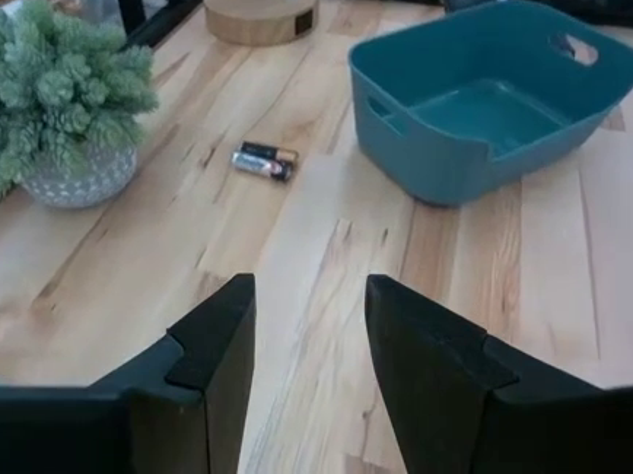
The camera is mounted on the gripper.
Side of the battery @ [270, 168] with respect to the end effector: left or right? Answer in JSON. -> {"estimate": "left"}
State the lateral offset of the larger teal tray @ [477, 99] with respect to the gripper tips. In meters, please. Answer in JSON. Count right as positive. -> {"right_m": 0.186}
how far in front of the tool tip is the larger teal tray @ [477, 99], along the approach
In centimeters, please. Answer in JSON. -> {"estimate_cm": 36.1}
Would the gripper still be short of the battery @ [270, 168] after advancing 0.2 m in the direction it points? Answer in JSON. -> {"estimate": true}
